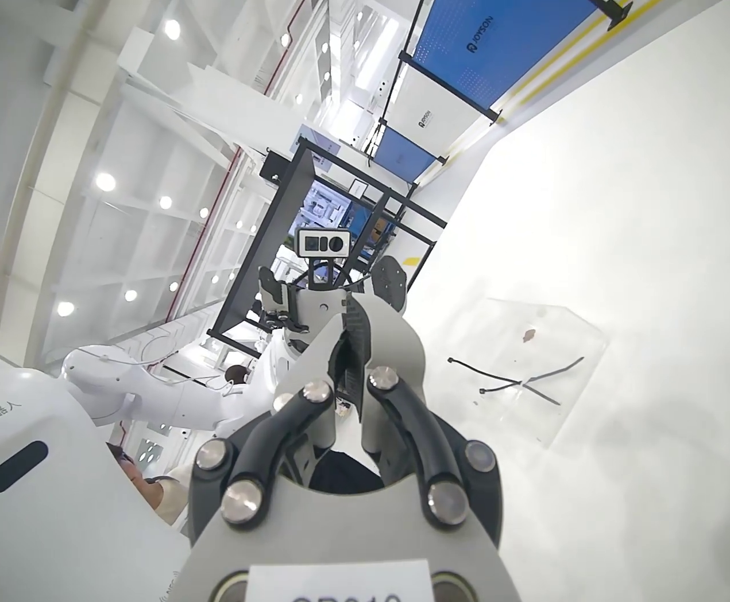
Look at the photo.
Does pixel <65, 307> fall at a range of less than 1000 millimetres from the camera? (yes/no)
no

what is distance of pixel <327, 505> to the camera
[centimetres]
6.1 centimetres or so.

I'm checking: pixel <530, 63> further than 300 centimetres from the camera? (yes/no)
no

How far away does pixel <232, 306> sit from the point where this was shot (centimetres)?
100.0 centimetres from the camera.

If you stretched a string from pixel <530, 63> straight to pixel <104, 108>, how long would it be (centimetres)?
Looks like 329.2 centimetres.

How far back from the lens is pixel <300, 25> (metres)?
The camera is 4.125 metres from pixel <300, 25>.

